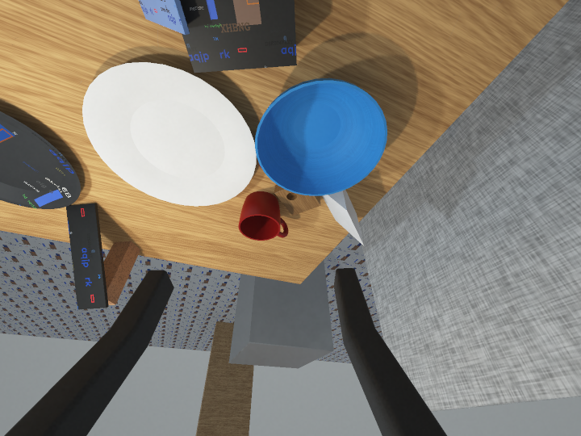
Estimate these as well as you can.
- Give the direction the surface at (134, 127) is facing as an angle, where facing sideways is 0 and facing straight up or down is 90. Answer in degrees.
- about 89 degrees
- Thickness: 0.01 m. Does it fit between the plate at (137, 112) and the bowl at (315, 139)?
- yep
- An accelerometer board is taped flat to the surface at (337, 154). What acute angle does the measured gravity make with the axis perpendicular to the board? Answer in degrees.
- about 37 degrees
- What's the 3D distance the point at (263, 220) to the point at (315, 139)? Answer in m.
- about 0.20 m
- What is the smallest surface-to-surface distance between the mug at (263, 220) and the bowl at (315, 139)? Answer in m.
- about 0.07 m
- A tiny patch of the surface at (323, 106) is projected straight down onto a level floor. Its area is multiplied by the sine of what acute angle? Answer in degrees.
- about 87 degrees
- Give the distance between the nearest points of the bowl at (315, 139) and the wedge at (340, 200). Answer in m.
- about 0.02 m
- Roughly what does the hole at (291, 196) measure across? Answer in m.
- about 0.02 m
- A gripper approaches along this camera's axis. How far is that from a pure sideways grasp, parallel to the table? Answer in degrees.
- about 41 degrees
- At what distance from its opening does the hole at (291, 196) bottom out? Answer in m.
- about 0.01 m
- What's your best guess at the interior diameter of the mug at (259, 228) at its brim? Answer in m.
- about 0.07 m
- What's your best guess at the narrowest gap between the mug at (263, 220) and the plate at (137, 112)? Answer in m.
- about 0.02 m
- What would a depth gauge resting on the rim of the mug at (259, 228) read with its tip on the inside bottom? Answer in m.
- about 0.06 m
